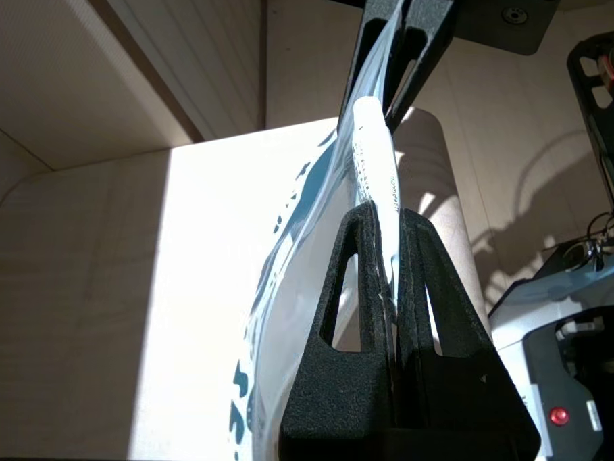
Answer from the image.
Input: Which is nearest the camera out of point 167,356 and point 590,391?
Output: point 167,356
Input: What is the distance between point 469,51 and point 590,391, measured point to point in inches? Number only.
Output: 39.7
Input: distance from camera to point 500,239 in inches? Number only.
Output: 39.4
